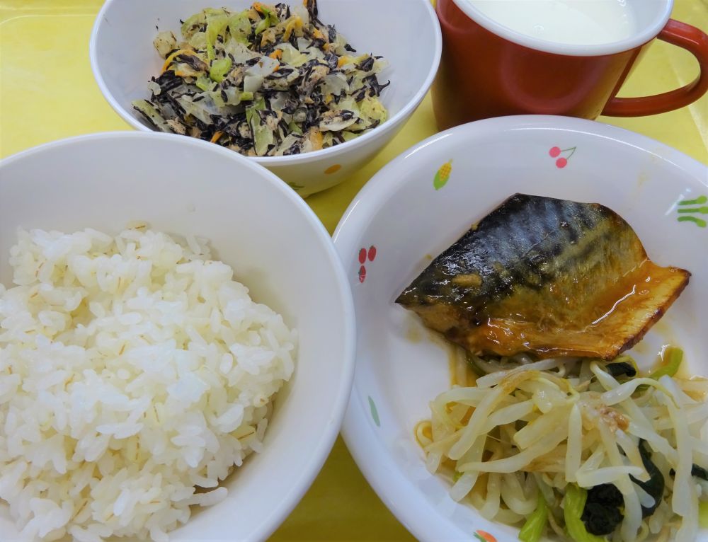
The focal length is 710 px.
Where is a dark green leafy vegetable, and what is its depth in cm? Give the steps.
Pixel: (614, 502)
Opposite edges: (585, 526), (658, 469)
Span in the image = sqrt((658 - 585)^2 + (526 - 469)^2) = 93 px
Actual span ≈ 2.6 cm
Depth = focal length * actual span / span in the image = 710 * 2.6 / 93 = 19.8 cm
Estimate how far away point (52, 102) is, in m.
0.291
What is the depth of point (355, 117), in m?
0.255
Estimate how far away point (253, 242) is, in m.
0.194
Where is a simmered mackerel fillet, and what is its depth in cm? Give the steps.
Pixel: (544, 283)
Opposite edges: (396, 300), (689, 277)
Span in the image = sqrt((689 - 396)^2 + (300 - 277)^2) = 294 px
Actual span ≈ 9.9 cm
Depth = focal length * actual span / span in the image = 710 * 9.9 / 294 = 23.9 cm
